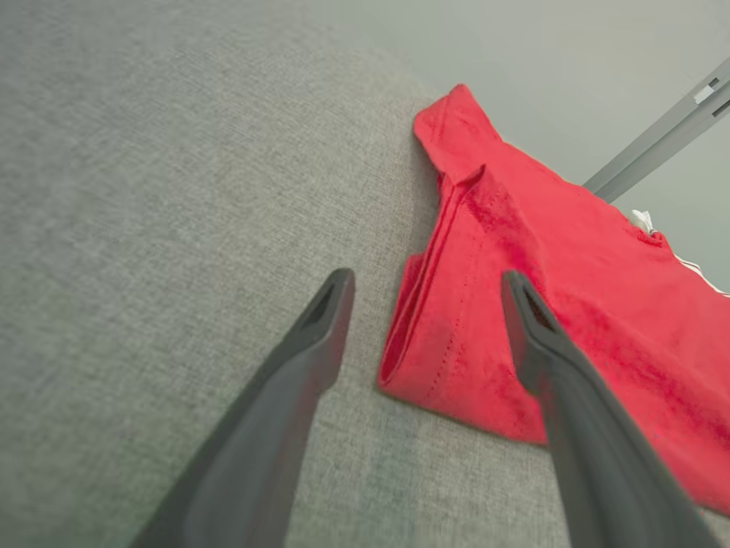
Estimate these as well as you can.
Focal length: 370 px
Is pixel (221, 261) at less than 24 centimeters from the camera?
Yes.
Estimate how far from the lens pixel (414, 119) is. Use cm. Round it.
It's roughly 23 centimeters from the lens.
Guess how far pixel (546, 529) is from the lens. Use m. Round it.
0.12 meters or so.
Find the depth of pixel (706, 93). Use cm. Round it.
About 46 centimeters from the camera.
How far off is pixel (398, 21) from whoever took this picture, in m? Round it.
Maybe 0.52 meters.
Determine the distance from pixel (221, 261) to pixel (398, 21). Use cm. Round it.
Looks like 54 centimeters.
